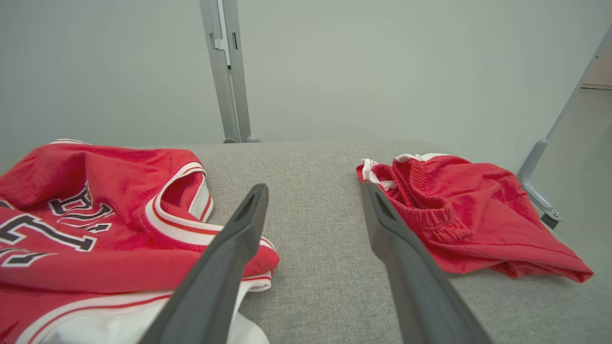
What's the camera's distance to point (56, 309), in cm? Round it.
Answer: Looks like 13 centimeters.
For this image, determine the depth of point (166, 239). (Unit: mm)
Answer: Around 171 millimeters.
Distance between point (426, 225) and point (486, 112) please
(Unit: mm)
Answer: About 716 millimeters, straight-line.
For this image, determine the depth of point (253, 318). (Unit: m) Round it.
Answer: 0.16 meters.
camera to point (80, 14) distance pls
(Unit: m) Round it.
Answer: 0.49 meters or so.
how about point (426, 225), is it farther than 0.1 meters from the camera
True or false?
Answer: True.
